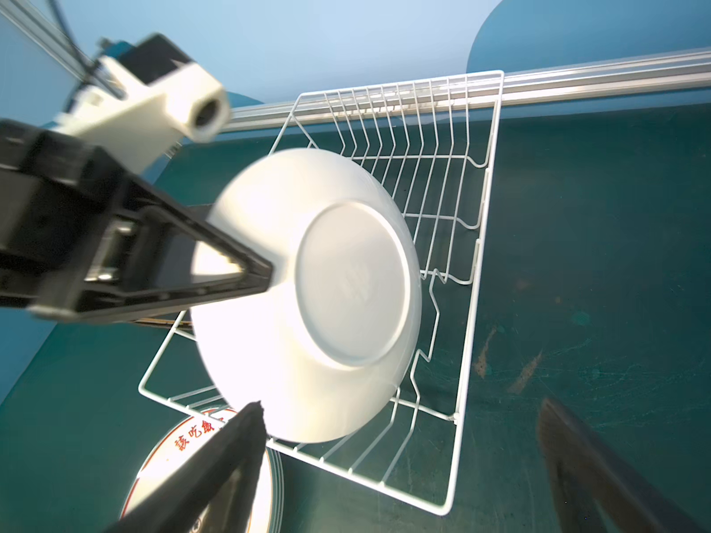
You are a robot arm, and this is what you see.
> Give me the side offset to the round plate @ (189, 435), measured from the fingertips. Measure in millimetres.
259 millimetres left
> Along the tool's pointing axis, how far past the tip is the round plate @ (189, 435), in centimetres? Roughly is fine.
~17 centimetres
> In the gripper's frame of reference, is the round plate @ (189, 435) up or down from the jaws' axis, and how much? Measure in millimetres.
276 millimetres down
